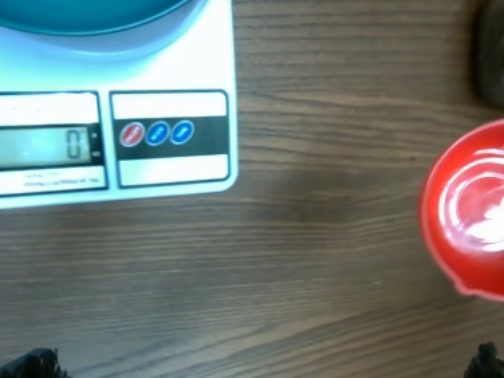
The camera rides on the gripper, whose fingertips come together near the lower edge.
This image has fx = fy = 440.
Is the white scale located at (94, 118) less than 0.1 m from the gripper's fingertips? (Y/N)
N
From the hand camera, give the display's vertical offset from the gripper centerline.
up 0.005 m
gripper cam: up or down to line up with the blue bowl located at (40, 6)?
up
How much approach distance remains between the fingertips and the blue bowl?
about 0.156 m
Tell me the along-axis distance from the gripper's tips to the display.
about 0.156 m
Relative to the hand, does the blue bowl fall on the left or right?
left
Work out how far left or right the display is from the claw.
left 0.135 m
